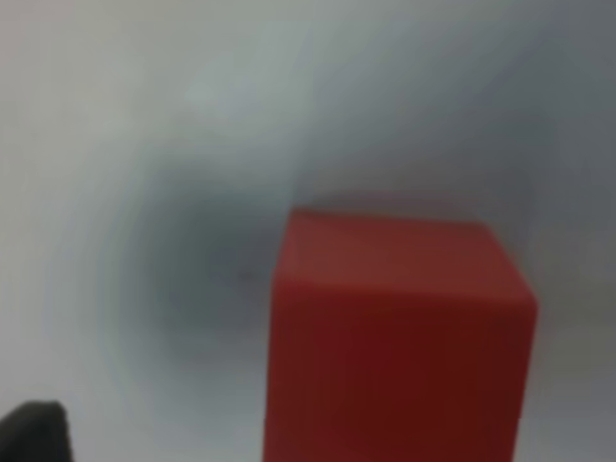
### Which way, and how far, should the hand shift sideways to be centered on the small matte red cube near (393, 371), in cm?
Right 0.9 centimetres.

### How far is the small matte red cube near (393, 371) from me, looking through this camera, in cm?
11.6 centimetres.

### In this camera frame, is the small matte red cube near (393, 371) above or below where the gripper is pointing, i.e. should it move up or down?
Up.

